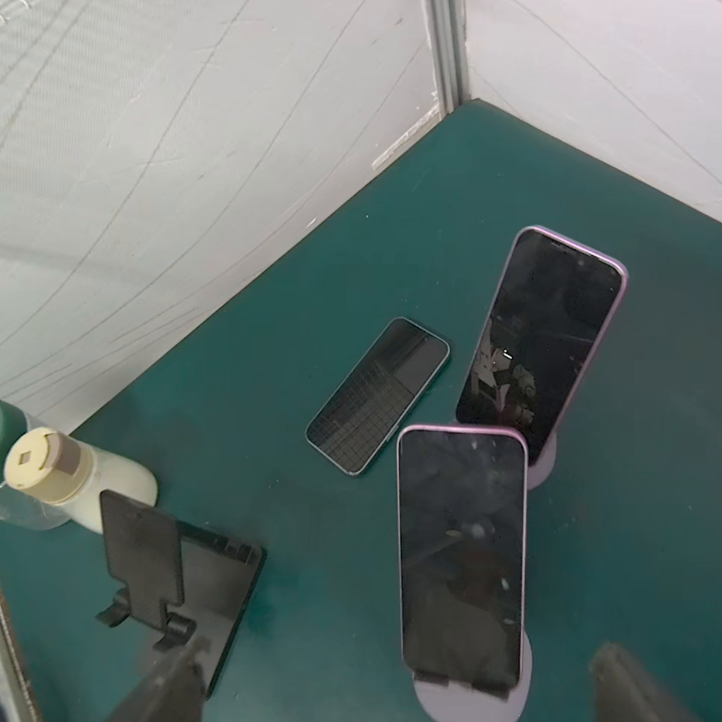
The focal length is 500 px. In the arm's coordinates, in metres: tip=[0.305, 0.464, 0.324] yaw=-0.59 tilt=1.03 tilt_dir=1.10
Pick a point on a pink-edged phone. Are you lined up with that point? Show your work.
Pink-edged phone: at (458, 465)
Spot straight below the gripper: (483, 704)
Gap right in the picture: about 0.006 m, after correcting for the viewing angle (in raw pixels, the point is left of the landing spot)
Gap up in the picture: about 0.103 m
Picture right, in the arm's axes = (cos(yaw), sin(yaw)) = (cos(-0.59), sin(-0.59)) = (0.831, -0.556)
Picture up, in the arm's axes = (-sin(yaw), cos(yaw)) = (0.556, 0.831)
Move = gap right * picture right + gap up * picture up = 0.006 * (0.831, -0.556) + 0.103 * (0.556, 0.831) = (0.062, 0.082) m
New position = tip + move = (0.305, 0.464) + (0.062, 0.082) = (0.367, 0.546) m
Length of the move = sqrt(0.062^2 + 0.082^2) = 0.103 m
Lined up (within 0.02 m)? 0.103 >= 0.02, so no
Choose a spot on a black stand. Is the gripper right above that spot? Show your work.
Black stand: at (164, 583)
Spot straight below the gripper: (483, 704)
Gap right in the picture: about -0.203 m
Gap up in the picture: about 0.068 m
Picture right, in the arm's axes = (cos(yaw), sin(yaw)) = (cos(-0.59), sin(-0.59)) = (0.831, -0.556)
Picture up, in the arm's axes = (-sin(yaw), cos(yaw)) = (0.556, 0.831)
Move = gap right * picture right + gap up * picture up = -0.203 * (0.831, -0.556) + 0.068 * (0.556, 0.831) = (-0.131, 0.169) m
New position = tip + move = (0.305, 0.464) + (-0.131, 0.169) = (0.174, 0.633) m
Length of the move = sqrt((-0.131)^2 + 0.169^2) = 0.214 m
Lined up (within 0.02 m)? 0.214 >= 0.02, so no
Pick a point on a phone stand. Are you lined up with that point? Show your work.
Phone stand: at (463, 708)
Spot straight below the gripper: (483, 704)
Gap right in the picture: about -0.013 m
Gap up in the picture: about -0.002 m
Picture right, in the arm's axes = (cos(yaw), sin(yaw)) = (cos(-0.59), sin(-0.59)) = (0.831, -0.556)
Picture up, in the arm's axes = (-sin(yaw), cos(yaw)) = (0.556, 0.831)
Move = gap right * picture right + gap up * picture up = -0.013 * (0.831, -0.556) + (-0.002) * (0.556, 0.831) = (-0.012, 0.006) m
New position = tip + move = (0.305, 0.464) + (-0.012, 0.006) = (0.293, 0.470) m
Length of the move = sqrt((-0.012)^2 + 0.006^2) = 0.013 m
Lined up (within 0.02 m)? 0.013 < 0.02, so yes
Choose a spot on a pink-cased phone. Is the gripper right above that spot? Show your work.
Pink-cased phone: at (433, 428)
Spot straight below the gripper: (483, 704)
Gap right in the picture: about -0.005 m
Gap up in the picture: about 0.119 m
Picture right, in the arm's axes = (cos(yaw), sin(yaw)) = (cos(-0.59), sin(-0.59)) = (0.831, -0.556)
Picture up, in the arm's axes = (-sin(yaw), cos(yaw)) = (0.556, 0.831)
Move = gap right * picture right + gap up * picture up = -0.005 * (0.831, -0.556) + 0.119 * (0.556, 0.831) = (0.062, 0.102) m
New position = tip + move = (0.305, 0.464) + (0.062, 0.102) = (0.367, 0.566) m
Length of the move = sqrt(0.062^2 + 0.102^2) = 0.119 m
Lined up (within 0.02 m)? 0.119 >= 0.02, so no
